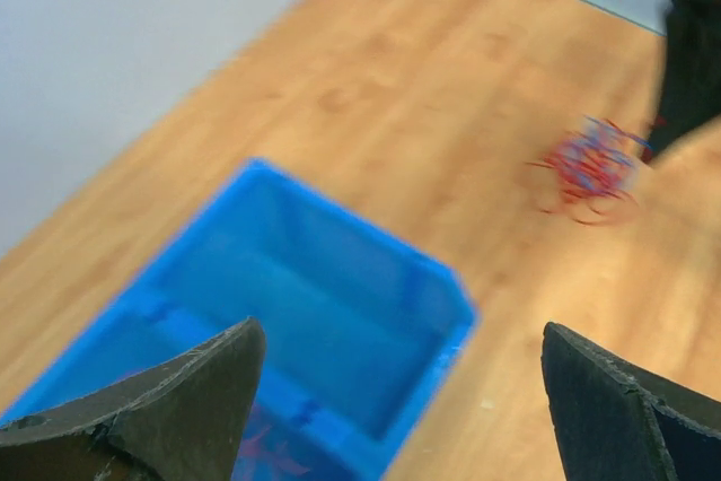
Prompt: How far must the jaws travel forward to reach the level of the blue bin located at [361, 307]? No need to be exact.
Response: 0.20 m forward.

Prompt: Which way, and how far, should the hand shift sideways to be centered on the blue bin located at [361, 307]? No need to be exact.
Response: That's 0.04 m to the left.

